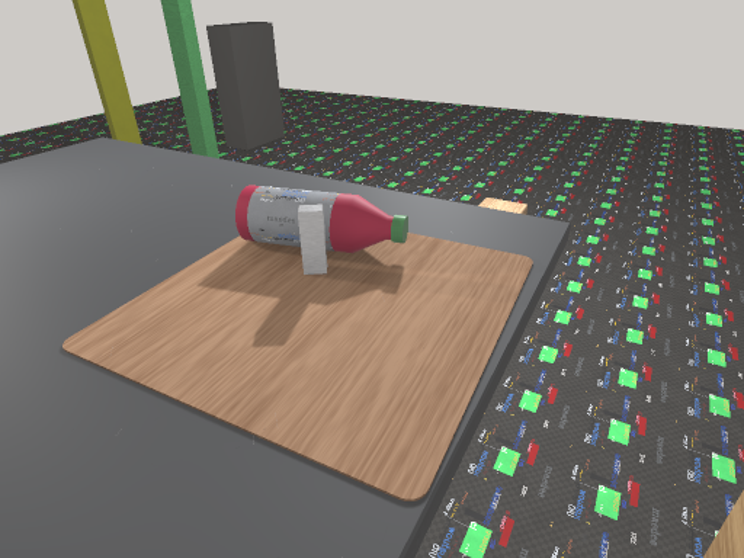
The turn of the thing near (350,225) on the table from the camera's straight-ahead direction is 73 degrees.
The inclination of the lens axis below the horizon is 31 degrees.
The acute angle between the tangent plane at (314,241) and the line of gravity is 0 degrees.
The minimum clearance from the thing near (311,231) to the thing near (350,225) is 0.9 cm.
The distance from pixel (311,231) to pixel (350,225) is 4.6 cm.
